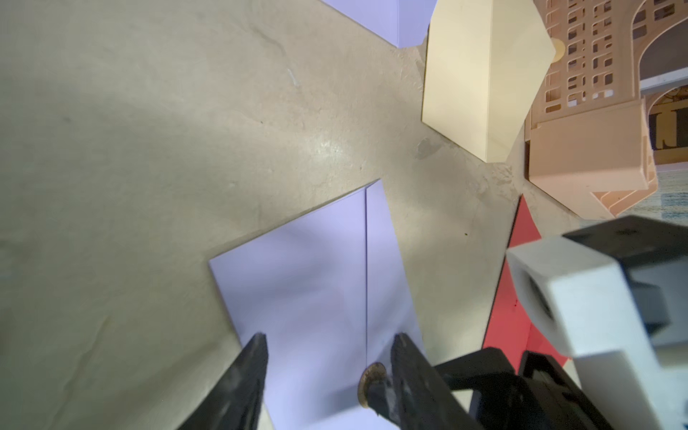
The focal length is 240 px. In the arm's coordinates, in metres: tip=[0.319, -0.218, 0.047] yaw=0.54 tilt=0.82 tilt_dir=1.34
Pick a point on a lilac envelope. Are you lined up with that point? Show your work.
Lilac envelope: pixel (314, 285)
Going straight down, the gripper lands at: (294, 320)
Gap right in the picture ≈ 0.011 m
Gap up in the picture ≈ 0.014 m
Picture right, in the arm's axes = (cos(yaw), sin(yaw)) = (cos(0.54), sin(0.54)) = (0.858, 0.514)
Picture up, in the arm's axes = (-sin(yaw), cos(yaw)) = (-0.514, 0.858)
Move = gap right × picture right + gap up × picture up = 0.011 × (0.858, 0.514) + 0.014 × (-0.514, 0.858) = (0.002, 0.018) m
Target = tip + move = (0.319, -0.218) + (0.002, 0.018) = (0.321, -0.200) m
Distance to move = √(0.002² + 0.018²) = 0.018 m
Lined up (within 0.02 m)? 0.018 < 0.02, so yes
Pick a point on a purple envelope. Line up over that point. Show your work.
Purple envelope: pixel (397, 20)
Going straight down, the gripper lands at: (294, 320)
Gap right in the picture ≈ 0.075 m
Gap up in the picture ≈ 0.184 m
Picture right, in the arm's axes = (cos(yaw), sin(yaw)) = (cos(0.54), sin(0.54)) = (0.858, 0.514)
Picture up, in the arm's axes = (-sin(yaw), cos(yaw)) = (-0.514, 0.858)
Move = gap right × picture right + gap up × picture up = 0.075 × (0.858, 0.514) + 0.184 × (-0.514, 0.858) = (-0.030, 0.196) m
Target = tip + move = (0.319, -0.218) + (-0.030, 0.196) = (0.289, -0.022) m
Distance to move = √((-0.030)² + 0.196²) = 0.198 m
Already lined up (within 0.02 m)? 0.198 ≥ 0.02, so no
